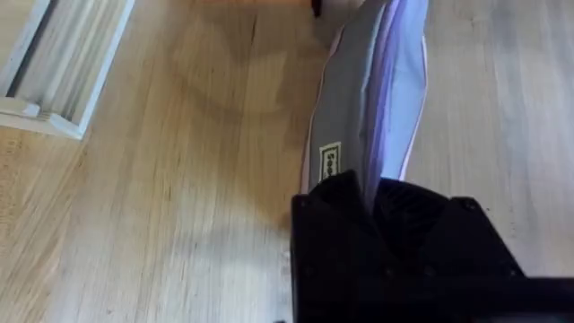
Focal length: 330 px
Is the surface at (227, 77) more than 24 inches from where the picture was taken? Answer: Nope.
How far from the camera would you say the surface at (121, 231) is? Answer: Roughly 10.9 inches.
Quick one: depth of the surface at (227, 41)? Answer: Estimated at 12.8 inches.
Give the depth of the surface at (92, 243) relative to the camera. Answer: 10.9 inches or so.
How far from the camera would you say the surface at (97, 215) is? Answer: Roughly 11.1 inches from the viewpoint.
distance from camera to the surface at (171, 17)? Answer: It's 13.2 inches away.
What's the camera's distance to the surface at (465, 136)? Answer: I'd estimate 11.3 inches.
